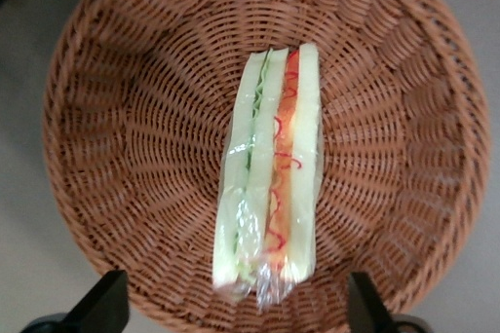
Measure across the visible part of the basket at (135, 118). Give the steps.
Physical span ≈ 28.8 cm
Edges: (43, 138), (487, 138)
Span in pixels = 487 - 43 = 444 px
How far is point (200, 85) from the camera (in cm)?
27.9
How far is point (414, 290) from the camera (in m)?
0.25
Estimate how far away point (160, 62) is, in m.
0.28
